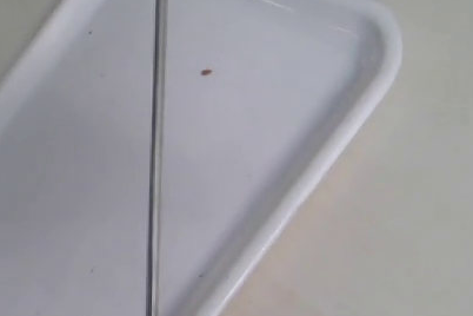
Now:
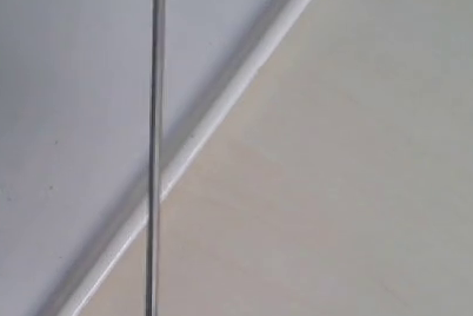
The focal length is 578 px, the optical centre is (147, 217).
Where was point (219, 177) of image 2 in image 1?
out of view
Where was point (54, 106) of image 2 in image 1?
[93, 233]
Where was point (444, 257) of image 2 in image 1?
out of view
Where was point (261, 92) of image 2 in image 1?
[304, 230]
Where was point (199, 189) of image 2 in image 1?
out of view
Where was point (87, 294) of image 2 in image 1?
out of view
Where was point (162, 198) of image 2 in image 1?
out of view
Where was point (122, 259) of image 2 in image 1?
out of view
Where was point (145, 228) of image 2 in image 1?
out of view
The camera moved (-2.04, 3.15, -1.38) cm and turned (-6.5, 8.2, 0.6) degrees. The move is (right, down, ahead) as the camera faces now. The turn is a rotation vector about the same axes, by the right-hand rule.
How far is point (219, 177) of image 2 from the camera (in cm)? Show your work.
In image 1: out of view, so can't triangulate
Depth by eye ~ 24.7 cm
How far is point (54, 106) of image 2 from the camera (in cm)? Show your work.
In image 1: (93, 233)
Lens distortion: small
Corrected for the turn = (93, 233) rotated by (6.5, -8.2, -0.6) degrees = (7, 168)
Disparity in y = 168 - 106 = 62 px
Pixels from centre = 168 - 217 = -49 px
Depth = (focal length * move down - pixels from centre * move ahead) / disparity = (578 * 3.15 - (-49) * (-1.38)) / 62 = (1820.7 - 67.62) / 62 = 1753.08 / 62 = 28.3 cm
